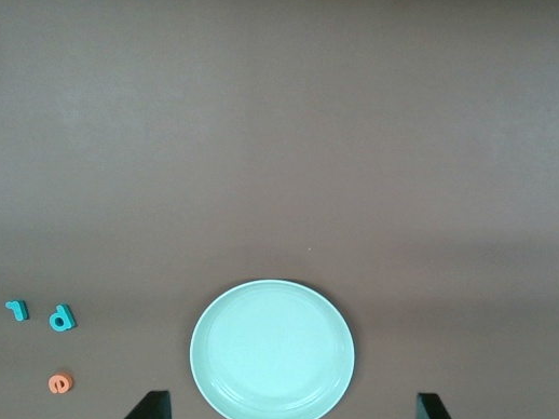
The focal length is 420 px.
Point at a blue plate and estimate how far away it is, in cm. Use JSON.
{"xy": [271, 345], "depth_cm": 52.3}
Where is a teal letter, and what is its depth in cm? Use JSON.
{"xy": [62, 321], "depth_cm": 51.7}
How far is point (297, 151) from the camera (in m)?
0.480
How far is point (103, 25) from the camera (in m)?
0.450
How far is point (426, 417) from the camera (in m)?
0.130
